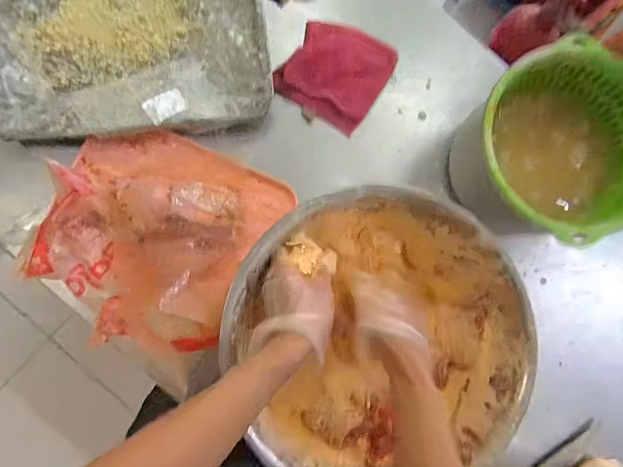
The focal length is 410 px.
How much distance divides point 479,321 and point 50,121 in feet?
2.11

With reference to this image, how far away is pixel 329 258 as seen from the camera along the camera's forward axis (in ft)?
1.62

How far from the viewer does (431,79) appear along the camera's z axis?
63.6 cm

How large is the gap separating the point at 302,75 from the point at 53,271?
420mm

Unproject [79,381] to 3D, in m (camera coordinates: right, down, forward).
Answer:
(-0.865, 0.553, 1.511)

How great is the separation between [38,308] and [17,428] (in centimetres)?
52.6

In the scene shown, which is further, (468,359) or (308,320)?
(468,359)

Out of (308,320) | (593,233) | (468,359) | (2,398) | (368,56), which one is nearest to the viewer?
(308,320)

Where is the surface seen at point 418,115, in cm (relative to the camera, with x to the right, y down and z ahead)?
(16.6, -18.1, 62.6)

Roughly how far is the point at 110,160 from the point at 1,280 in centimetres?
102.8

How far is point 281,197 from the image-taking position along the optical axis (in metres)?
0.60

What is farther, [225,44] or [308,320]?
[225,44]

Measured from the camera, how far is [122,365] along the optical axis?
4.998ft

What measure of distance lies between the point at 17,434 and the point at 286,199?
5.210ft

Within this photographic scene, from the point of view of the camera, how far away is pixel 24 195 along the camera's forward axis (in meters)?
1.05

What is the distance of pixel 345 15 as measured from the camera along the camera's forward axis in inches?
25.45

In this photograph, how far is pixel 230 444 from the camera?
371mm

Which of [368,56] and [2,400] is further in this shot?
[2,400]

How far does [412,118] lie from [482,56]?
0.568 feet

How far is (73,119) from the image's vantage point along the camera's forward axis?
1.831 ft

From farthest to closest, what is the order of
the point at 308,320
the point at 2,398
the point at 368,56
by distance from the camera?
the point at 2,398, the point at 368,56, the point at 308,320

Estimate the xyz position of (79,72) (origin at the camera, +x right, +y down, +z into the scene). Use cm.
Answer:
(-33.2, -23.0, 58.1)

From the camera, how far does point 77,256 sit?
51.8 centimetres
